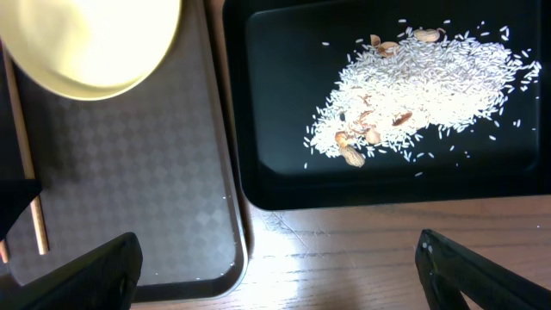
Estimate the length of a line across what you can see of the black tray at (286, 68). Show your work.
Actual size ≈ 26.9 cm
Edge pixels: (233, 105), (544, 102)
Size in the image = √((544 − 233)² + (105 − 102)²) = 311 px
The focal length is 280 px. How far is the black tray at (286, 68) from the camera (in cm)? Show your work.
Depth = focal length × actual size / size in the image = 280 × 26.9 / 311 = 24.2 cm
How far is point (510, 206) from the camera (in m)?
0.254
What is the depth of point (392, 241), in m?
0.270
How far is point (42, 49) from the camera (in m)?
0.280
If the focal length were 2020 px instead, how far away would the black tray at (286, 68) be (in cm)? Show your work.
Depth = focal length × actual size / size in the image = 2020 × 26.9 / 311 = 174.7 cm
